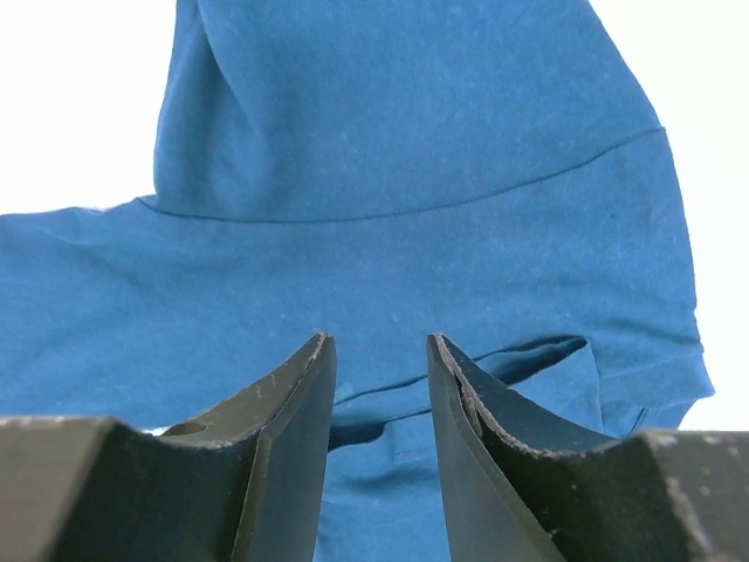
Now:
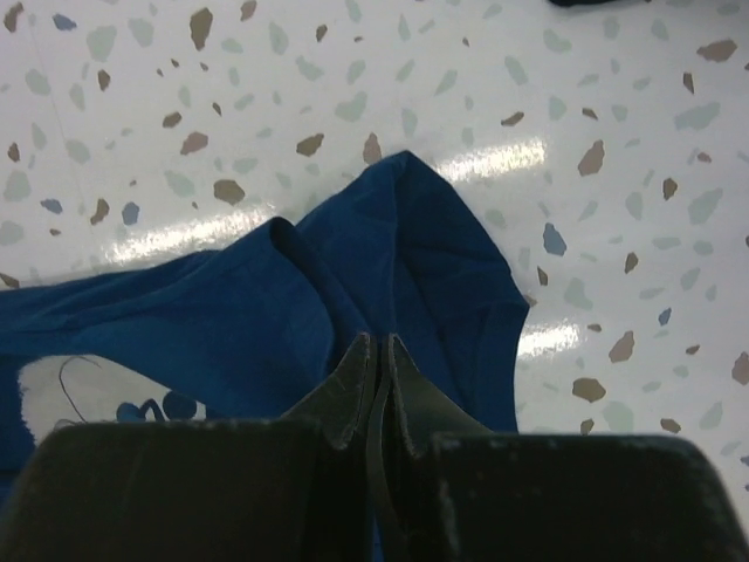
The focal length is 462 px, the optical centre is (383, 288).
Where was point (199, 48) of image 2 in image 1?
out of view
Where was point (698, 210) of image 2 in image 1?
out of view
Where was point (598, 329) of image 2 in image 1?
out of view
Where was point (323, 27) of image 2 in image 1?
out of view
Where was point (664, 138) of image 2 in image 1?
out of view
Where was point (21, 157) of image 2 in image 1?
out of view
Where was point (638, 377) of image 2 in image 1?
out of view
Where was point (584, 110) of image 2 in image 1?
out of view
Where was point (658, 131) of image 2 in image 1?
out of view
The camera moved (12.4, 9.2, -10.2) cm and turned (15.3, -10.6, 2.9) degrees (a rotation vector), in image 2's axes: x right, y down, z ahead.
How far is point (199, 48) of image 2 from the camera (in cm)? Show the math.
Same point in image 1: out of view, so can't triangulate
Depth by eye ~ 28.9 cm
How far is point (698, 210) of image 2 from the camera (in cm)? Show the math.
Same point in image 1: out of view, so can't triangulate
Depth by eye ~ 27.6 cm
